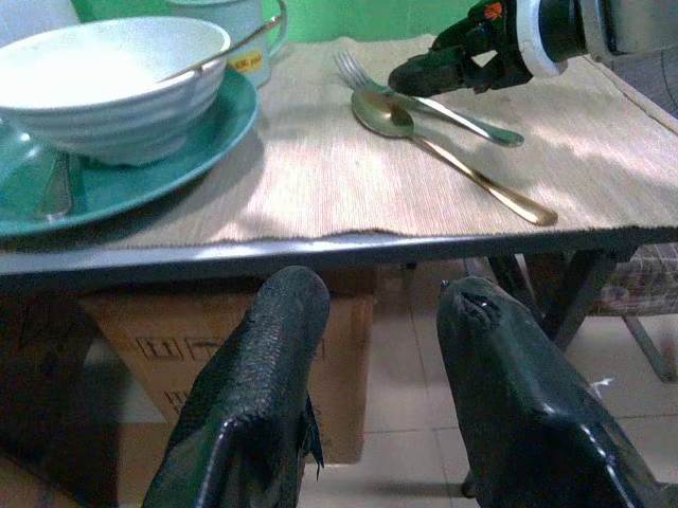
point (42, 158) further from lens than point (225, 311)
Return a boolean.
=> False
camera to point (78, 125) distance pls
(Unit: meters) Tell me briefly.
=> About 0.227 m from the camera.
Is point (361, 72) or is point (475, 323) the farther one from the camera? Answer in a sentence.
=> It's point (361, 72).
